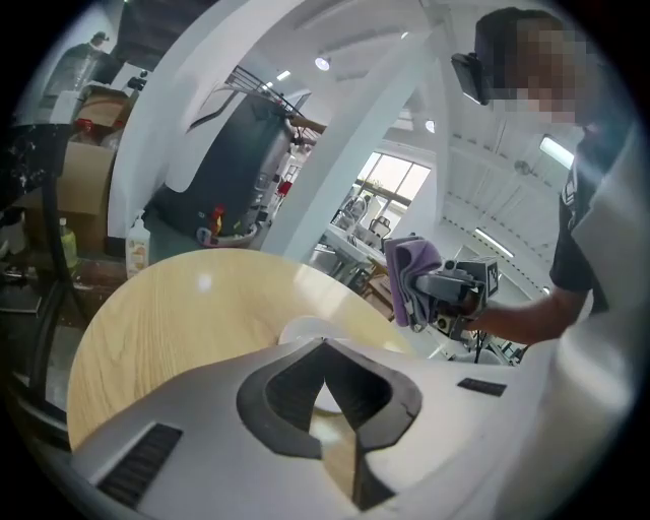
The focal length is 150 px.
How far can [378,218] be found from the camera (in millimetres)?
3140

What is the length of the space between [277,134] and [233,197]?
41.8cm

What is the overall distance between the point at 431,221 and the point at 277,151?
5.445 m

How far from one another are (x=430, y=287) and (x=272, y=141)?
0.945 metres

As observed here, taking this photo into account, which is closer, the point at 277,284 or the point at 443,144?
the point at 277,284

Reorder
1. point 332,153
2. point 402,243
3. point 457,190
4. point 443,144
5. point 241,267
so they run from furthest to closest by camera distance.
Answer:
1. point 457,190
2. point 443,144
3. point 332,153
4. point 241,267
5. point 402,243

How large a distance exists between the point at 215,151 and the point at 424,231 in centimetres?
568.7

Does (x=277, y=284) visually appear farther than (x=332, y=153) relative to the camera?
No

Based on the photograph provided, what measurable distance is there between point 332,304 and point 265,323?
18.3 cm

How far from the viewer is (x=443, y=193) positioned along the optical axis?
102.13 inches

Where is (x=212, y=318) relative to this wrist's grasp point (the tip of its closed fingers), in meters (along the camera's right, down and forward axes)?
(-0.142, 0.012, 0.045)

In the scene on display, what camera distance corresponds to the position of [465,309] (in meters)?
0.181

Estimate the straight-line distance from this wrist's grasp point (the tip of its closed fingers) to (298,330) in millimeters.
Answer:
130

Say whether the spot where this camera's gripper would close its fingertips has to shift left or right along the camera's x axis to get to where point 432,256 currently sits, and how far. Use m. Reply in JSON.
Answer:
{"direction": "right", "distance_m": 0.124}

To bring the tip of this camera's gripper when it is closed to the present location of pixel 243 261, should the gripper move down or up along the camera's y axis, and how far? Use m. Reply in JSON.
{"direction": "up", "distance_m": 0.059}

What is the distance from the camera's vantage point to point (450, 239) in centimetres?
416.3

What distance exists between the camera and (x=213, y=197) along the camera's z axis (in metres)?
0.657

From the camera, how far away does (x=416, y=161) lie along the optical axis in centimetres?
460.6

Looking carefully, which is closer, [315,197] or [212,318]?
[212,318]

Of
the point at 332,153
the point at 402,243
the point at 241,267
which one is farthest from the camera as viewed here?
the point at 332,153

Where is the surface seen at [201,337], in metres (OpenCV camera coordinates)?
(-0.131, 0.078, 0.128)

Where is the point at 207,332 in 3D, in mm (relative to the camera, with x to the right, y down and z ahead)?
(-129, 75, 137)

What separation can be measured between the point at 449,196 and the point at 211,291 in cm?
437.9

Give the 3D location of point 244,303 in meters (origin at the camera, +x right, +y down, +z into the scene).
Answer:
(-0.117, 0.057, 0.205)

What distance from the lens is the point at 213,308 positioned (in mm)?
167

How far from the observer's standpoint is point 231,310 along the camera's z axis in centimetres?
18.1

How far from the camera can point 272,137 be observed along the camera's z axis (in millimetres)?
653
